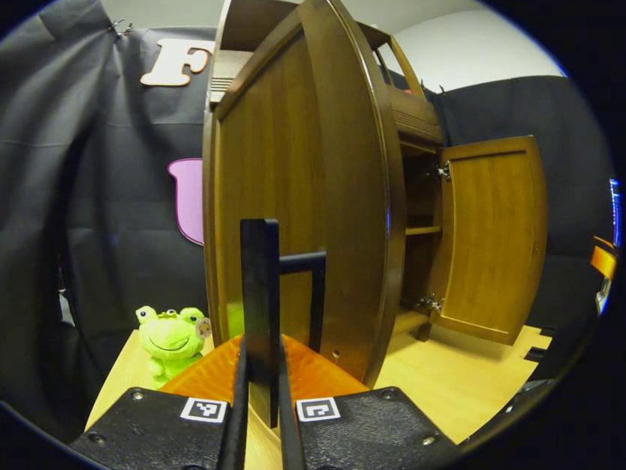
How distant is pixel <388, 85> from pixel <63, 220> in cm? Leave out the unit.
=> 88.8
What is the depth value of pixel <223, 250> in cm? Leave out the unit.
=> 29.8
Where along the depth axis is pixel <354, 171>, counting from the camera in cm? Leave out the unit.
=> 11.0
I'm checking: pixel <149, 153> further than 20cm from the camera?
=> Yes.
